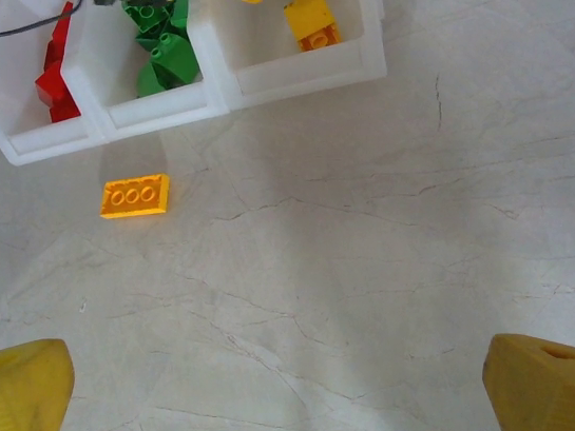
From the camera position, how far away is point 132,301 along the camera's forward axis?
1.093ft

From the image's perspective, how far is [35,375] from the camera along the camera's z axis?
0.261 feet

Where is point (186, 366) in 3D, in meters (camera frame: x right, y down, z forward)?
(-0.074, 0.110, 0.301)

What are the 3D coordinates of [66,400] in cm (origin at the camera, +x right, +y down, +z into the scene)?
(-4.9, 4.1, 9.0)

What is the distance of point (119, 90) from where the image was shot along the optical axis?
354mm

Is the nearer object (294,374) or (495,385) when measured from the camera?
(495,385)

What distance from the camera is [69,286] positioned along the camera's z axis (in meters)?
0.361

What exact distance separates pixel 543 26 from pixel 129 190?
0.340 metres

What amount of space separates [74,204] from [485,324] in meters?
0.358

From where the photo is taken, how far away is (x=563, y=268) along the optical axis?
0.239 meters

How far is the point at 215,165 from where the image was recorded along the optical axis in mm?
343

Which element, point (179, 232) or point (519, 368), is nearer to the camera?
point (519, 368)

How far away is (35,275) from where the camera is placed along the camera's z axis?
38.0 cm

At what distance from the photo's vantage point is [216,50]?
0.290m

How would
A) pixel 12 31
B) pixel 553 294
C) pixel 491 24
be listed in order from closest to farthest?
1. pixel 553 294
2. pixel 491 24
3. pixel 12 31

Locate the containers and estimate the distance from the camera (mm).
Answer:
(286, 74), 295 mm

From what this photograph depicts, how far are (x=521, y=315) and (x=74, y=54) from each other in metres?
0.368

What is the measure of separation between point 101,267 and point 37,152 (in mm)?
129
